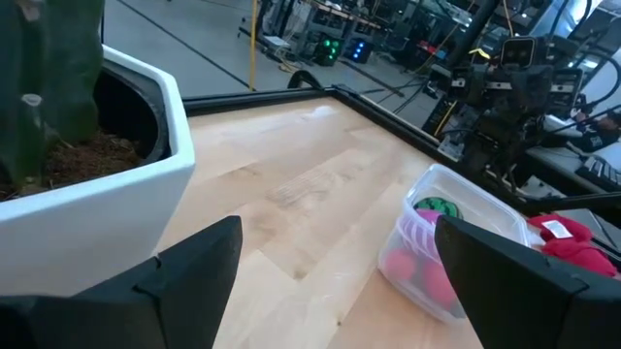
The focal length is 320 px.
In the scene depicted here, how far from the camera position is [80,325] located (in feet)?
0.141

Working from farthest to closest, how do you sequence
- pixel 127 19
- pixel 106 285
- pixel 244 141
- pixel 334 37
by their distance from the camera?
pixel 334 37 → pixel 127 19 → pixel 244 141 → pixel 106 285

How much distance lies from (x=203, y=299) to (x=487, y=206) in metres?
0.387

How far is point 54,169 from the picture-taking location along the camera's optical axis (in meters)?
0.107

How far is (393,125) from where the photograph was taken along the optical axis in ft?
2.367

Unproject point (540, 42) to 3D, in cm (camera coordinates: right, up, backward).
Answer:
(36.4, 21.6, -49.5)

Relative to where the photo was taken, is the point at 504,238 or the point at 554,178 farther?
the point at 554,178

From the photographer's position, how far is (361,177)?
1.544 feet

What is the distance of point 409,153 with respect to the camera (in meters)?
0.648

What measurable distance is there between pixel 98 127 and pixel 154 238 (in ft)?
0.194

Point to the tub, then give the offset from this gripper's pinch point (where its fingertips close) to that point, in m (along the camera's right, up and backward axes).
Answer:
(414,260), offset (0.081, -0.056, -0.172)

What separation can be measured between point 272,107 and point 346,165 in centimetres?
17.6

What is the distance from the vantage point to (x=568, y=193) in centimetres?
87.9

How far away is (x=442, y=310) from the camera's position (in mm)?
287

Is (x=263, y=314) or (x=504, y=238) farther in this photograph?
(x=263, y=314)

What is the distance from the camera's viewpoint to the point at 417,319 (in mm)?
283

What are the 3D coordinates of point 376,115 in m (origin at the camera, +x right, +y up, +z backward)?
(0.149, 0.144, -0.734)

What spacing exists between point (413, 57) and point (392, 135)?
398.4 centimetres
